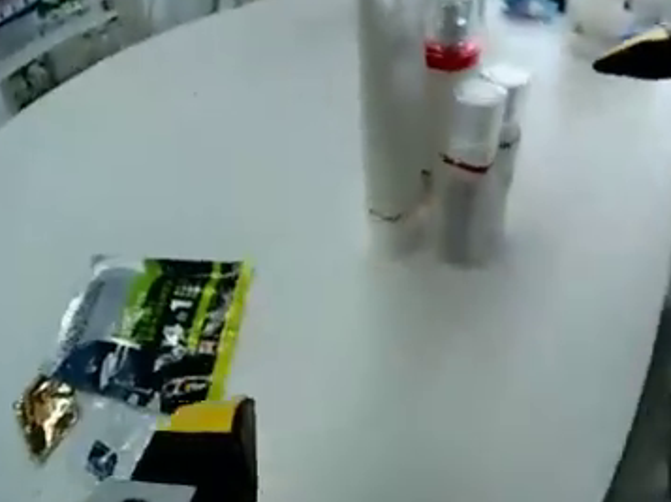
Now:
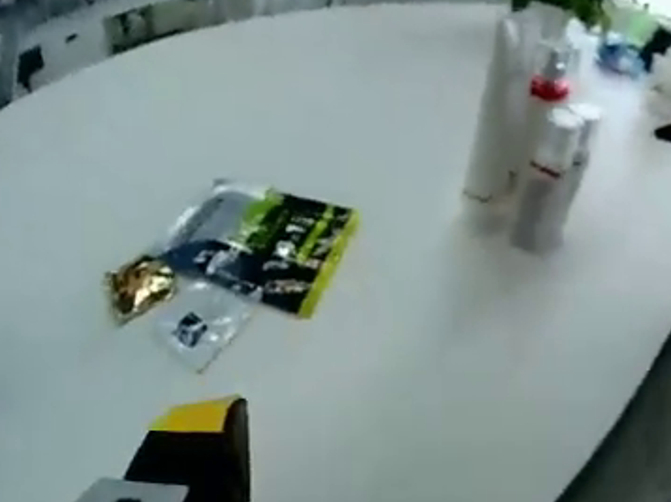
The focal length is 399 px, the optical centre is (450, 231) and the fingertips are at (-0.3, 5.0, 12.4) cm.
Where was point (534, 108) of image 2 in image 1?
[436, 84]
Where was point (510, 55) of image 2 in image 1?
[387, 19]
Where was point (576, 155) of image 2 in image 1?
[502, 134]
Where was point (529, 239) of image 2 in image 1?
[462, 250]
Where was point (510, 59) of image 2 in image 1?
[388, 24]
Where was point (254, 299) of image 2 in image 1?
[154, 410]
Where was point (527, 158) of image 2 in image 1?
[439, 154]
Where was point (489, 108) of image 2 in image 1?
[370, 91]
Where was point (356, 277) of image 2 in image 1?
[256, 348]
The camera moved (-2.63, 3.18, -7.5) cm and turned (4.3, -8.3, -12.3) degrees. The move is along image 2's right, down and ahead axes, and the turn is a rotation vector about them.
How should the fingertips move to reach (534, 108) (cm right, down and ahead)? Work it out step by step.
Match in image 1: (436, 84)
Lens distortion: too large to triangulate
Estimated depth ≈ 31.3 cm
Right of the camera ≈ 6.9 cm
Down from the camera ≈ -10.2 cm
From the fingertips = (right, down, depth) − fingertips = (6.9, -10.2, 31.3) − (-0.3, 5.0, 12.4) = (7.2, -15.2, 18.9) cm
Is that point where the fingertips would close? no
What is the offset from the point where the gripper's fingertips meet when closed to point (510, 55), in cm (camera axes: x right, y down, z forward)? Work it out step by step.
Match in image 1: (387, 19)
Lens distortion: too large to triangulate
Estimated depth ≈ 25.3 cm
Right of the camera ≈ 4.1 cm
Down from the camera ≈ -12.1 cm
From the fingertips = (right, down, depth) − fingertips = (4.1, -12.1, 25.3) − (-0.3, 5.0, 12.4) = (4.4, -17.1, 12.9) cm
Is that point where the fingertips would close? no
